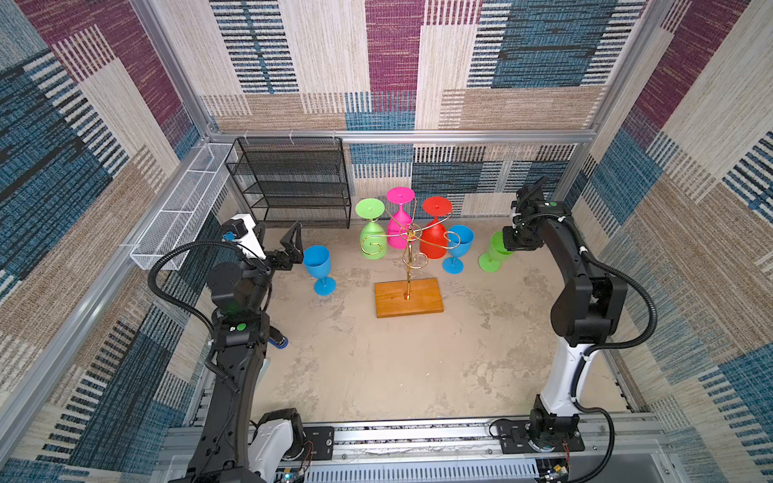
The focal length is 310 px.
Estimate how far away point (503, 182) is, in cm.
114.2
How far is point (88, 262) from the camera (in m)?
0.578
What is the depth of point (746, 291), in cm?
56.7
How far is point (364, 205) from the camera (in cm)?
79.9
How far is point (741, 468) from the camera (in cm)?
59.0
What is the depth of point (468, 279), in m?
1.042
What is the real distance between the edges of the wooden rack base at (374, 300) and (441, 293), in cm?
22.0
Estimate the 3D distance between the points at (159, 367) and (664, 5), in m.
1.475
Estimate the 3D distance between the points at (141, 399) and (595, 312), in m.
0.979
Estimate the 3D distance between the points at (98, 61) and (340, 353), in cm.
85.4
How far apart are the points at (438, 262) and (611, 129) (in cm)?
65.3
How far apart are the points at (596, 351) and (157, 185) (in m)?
1.039
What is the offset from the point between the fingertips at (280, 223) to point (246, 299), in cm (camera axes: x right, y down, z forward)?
-1.0, 14.7, -13.6
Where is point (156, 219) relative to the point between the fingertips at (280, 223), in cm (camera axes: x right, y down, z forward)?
-29.2, -1.2, 2.0
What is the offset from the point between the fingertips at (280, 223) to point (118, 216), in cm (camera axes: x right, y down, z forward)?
-32.6, -1.2, -3.9
